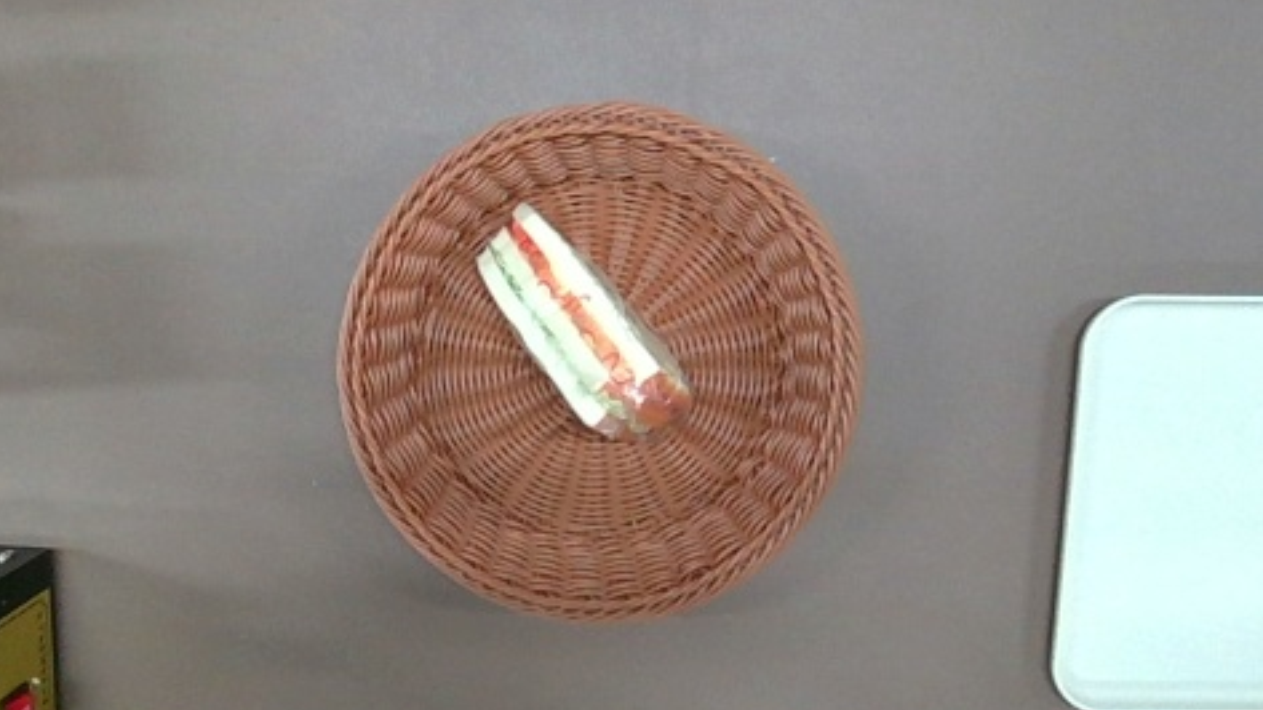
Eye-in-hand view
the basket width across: 292mm
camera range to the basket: 642mm
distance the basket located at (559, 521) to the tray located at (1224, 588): 420mm
